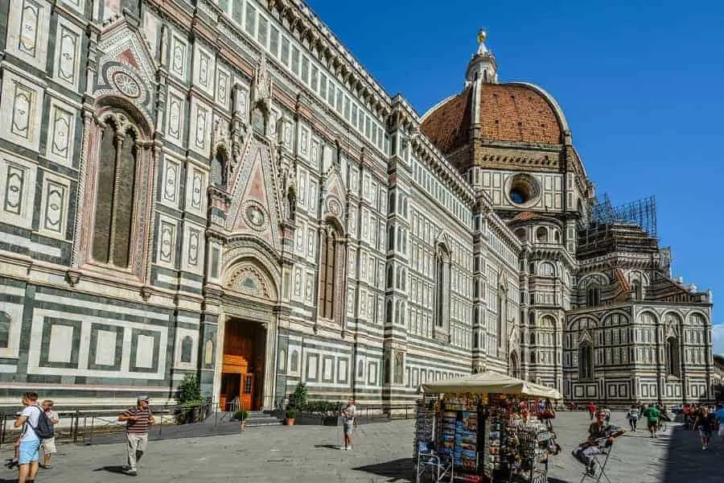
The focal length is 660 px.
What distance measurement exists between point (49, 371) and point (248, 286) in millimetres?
10613

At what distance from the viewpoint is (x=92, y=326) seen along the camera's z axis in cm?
2161

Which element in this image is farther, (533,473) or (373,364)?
(373,364)

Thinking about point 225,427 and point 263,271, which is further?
point 263,271

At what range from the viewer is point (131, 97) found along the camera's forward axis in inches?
944

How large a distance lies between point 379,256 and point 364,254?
2372 mm

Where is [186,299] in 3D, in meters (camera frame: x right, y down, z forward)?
(-6.80, 2.26, 25.62)

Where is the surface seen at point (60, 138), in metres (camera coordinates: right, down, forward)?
(-9.58, -3.26, 21.06)

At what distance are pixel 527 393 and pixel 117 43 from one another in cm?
1855

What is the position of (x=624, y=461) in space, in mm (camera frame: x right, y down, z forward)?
(8397, 7034, 21172)

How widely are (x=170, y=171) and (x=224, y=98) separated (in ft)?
17.1

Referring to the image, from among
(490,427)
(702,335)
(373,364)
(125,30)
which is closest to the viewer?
(490,427)

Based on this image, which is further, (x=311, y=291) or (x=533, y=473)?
(x=311, y=291)

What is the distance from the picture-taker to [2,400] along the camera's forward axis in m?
18.5

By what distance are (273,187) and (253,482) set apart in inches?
767

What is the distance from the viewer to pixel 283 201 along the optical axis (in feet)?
106

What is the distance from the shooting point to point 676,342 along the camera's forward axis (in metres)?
76.8

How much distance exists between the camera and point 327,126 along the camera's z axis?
123ft

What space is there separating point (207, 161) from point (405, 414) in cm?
2289

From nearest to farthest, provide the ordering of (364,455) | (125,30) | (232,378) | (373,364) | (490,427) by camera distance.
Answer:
(490,427) < (364,455) < (125,30) < (232,378) < (373,364)

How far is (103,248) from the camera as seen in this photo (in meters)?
22.8

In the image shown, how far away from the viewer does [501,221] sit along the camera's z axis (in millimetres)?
70250

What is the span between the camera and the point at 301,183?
34.2 metres
